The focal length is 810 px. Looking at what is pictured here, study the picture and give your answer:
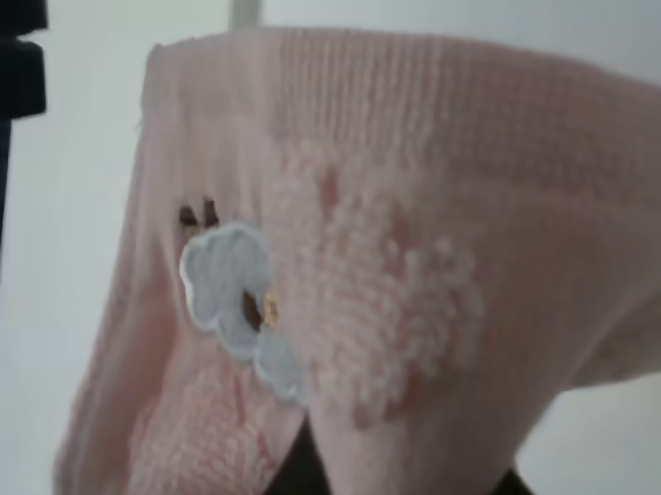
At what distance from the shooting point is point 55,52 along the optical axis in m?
0.595

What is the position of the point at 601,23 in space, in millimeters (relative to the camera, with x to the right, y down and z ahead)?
(88, -73, 260)

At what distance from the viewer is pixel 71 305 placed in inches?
22.90

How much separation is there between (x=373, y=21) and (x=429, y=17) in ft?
0.104

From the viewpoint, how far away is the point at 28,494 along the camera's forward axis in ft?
2.073

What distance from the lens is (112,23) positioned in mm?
523

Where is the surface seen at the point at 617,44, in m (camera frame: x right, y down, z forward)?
(0.092, -0.065, 0.256)

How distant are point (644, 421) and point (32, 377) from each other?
503 mm

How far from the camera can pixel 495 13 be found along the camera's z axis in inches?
11.55

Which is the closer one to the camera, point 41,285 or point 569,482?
point 569,482

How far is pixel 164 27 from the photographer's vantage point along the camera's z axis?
0.472 meters

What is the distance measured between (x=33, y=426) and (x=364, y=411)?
0.600 metres

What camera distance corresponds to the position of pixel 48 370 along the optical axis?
61.2 cm

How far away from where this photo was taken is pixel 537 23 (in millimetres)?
279

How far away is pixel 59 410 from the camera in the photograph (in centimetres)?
59.5

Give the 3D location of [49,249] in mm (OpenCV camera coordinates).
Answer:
(-206, 1, 612)

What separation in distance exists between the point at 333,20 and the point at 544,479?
21.1cm

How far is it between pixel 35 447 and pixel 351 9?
436 mm

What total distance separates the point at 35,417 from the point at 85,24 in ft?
0.958
